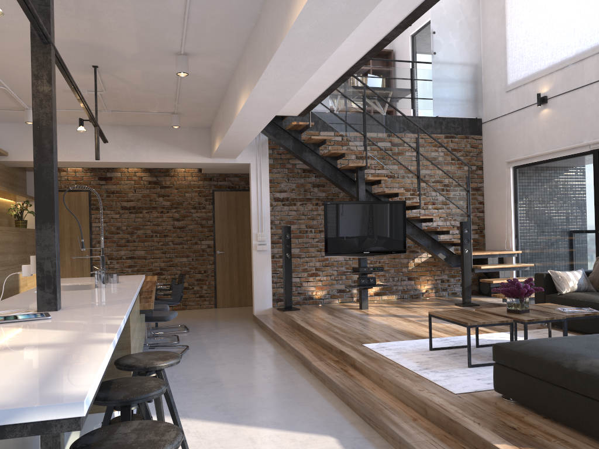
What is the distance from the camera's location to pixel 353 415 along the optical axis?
11.9 feet

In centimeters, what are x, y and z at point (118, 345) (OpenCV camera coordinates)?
(-105, 65, 299)

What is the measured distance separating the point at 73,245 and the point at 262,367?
513cm

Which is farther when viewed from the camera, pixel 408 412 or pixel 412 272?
pixel 412 272

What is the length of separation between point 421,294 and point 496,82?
361 cm

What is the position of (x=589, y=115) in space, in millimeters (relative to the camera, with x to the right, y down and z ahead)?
(3657, -1474, 6531)

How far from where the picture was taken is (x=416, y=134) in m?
8.40

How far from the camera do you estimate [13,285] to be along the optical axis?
6.99 m

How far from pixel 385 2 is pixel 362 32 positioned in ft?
1.74

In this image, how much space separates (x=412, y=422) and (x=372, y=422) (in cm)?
30

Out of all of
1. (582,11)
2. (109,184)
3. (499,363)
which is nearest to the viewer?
(499,363)

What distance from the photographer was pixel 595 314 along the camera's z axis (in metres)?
4.32

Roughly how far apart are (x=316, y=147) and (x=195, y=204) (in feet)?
9.40

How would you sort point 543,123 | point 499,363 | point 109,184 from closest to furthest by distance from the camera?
1. point 499,363
2. point 543,123
3. point 109,184

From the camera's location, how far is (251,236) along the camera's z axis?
305 inches

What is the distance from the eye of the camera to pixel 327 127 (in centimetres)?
801

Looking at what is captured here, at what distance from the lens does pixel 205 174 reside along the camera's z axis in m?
9.27

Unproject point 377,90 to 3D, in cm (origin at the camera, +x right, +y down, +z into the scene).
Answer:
(126, -228, 835)

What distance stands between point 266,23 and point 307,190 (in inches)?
177

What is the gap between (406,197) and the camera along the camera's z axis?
27.4 ft

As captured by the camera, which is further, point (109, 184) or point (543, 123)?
point (109, 184)

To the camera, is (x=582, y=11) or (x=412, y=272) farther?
(x=412, y=272)

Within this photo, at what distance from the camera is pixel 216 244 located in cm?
929
